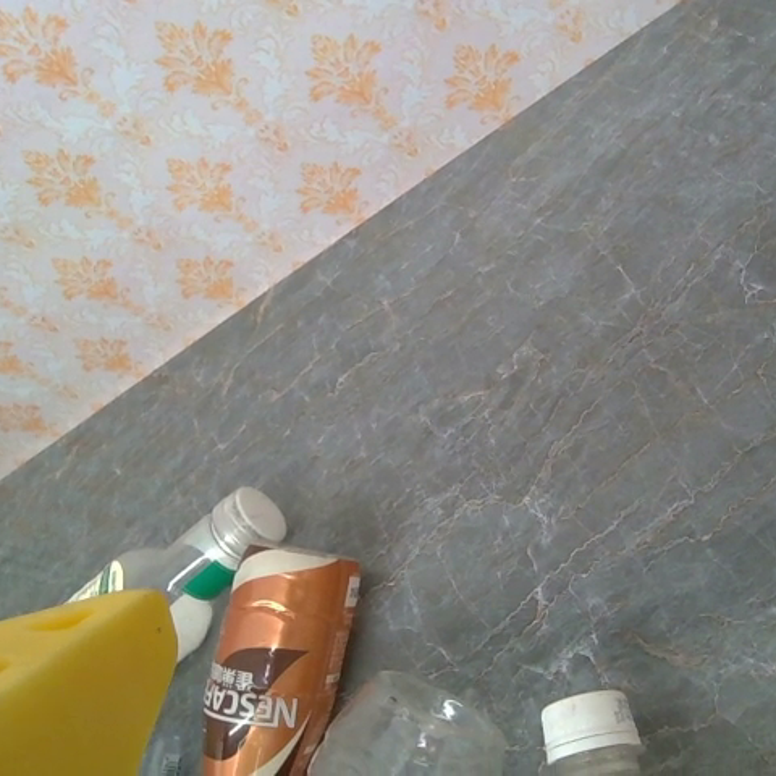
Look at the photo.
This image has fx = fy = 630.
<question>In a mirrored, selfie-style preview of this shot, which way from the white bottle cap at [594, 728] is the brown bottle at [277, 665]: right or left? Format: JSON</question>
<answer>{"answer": "right"}</answer>
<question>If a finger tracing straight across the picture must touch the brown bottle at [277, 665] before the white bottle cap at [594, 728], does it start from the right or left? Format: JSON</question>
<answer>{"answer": "left"}</answer>
